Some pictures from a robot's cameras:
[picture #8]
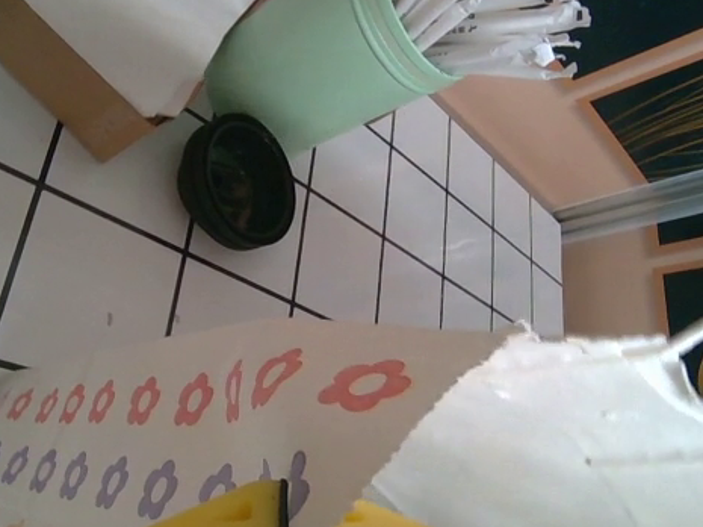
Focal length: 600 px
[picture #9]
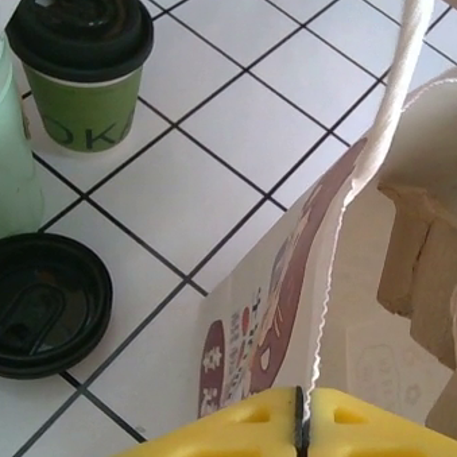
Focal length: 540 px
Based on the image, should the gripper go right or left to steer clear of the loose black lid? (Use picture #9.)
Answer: right
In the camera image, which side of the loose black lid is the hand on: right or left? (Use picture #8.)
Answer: right
